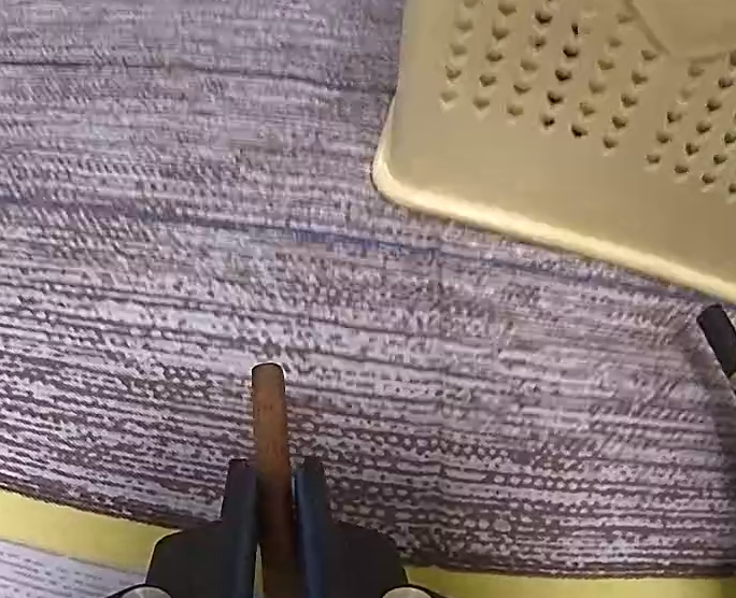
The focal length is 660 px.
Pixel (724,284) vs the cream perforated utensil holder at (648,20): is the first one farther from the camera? yes
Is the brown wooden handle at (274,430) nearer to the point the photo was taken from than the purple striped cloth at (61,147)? yes
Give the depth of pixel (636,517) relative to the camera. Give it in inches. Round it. 5 inches
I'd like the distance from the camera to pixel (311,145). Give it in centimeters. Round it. 20 centimeters
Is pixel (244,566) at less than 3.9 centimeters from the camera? no
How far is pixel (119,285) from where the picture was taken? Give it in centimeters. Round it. 16 centimeters
